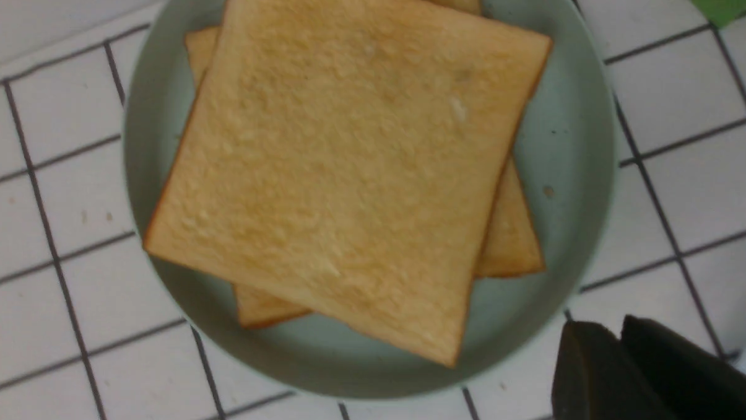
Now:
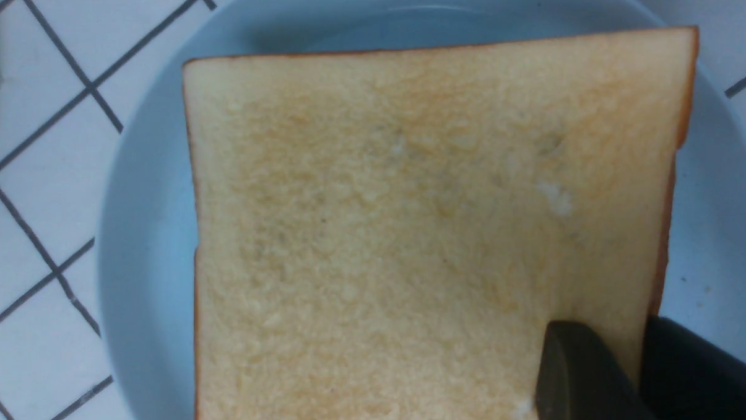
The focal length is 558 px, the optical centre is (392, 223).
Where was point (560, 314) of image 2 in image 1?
moved
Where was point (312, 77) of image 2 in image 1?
out of view
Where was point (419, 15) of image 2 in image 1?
out of view
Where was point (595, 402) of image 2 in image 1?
on the gripper
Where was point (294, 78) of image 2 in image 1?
out of view
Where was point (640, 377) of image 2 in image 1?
on the gripper
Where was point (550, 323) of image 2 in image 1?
on the gripper
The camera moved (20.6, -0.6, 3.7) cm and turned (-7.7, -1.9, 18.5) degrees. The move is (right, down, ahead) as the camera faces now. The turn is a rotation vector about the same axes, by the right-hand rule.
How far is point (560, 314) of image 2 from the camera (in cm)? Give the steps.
Same point in image 1: it moved, so can't triangulate
Depth ≈ 11.6 cm
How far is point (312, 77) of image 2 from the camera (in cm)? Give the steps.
Same point in image 1: out of view, so can't triangulate
Depth ≈ 12.1 cm
